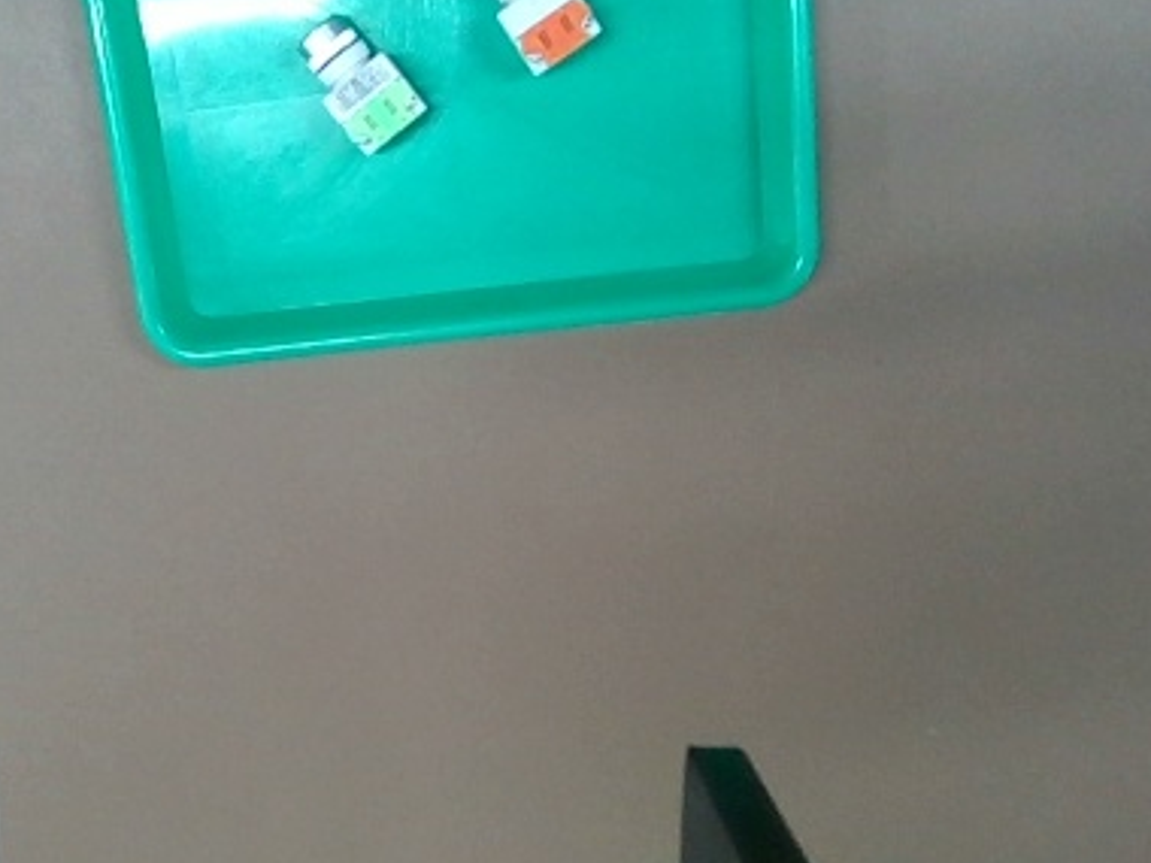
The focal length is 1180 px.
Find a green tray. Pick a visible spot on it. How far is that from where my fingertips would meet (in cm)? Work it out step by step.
Where the fingertips would meet: pixel (338, 817), depth ≈ 16.4 cm
Green tray: pixel (634, 180), depth ≈ 58.8 cm
Ahead = object depth - fingertip depth = 58.8 - 16.4 = 42.4 cm
Right of the fingertips ≈ 12.2 cm
Down from the fingertips ≈ -15.9 cm
Distance = sqrt(ahead^2 + right^2 + down^2) = sqrt(42.4^2 + 12.2^2 + (-15.9)^2) = 46.9 cm
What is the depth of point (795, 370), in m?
0.61
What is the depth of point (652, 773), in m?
0.68
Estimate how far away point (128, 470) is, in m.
0.64
